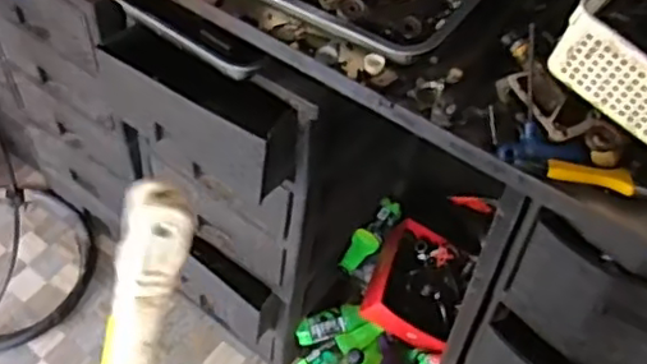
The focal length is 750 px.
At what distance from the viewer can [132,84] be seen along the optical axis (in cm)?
106.4

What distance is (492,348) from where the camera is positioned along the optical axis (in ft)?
3.215

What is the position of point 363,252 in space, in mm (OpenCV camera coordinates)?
(78, 139, 1503)

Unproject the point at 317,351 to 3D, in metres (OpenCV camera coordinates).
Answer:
(-0.013, 0.323, 1.441)

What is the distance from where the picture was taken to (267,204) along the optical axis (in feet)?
3.735

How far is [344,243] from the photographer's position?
1.464 m

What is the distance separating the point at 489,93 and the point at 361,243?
735 millimetres

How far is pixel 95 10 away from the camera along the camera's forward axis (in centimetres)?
107.2

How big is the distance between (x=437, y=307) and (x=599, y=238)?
653 millimetres

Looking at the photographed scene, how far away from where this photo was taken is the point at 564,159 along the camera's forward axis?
0.770 meters

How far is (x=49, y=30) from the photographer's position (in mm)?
1181

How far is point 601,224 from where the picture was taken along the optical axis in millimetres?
766

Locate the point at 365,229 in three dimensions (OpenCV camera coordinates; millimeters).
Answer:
(81, 94, 1505)

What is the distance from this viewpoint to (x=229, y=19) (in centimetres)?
90.0
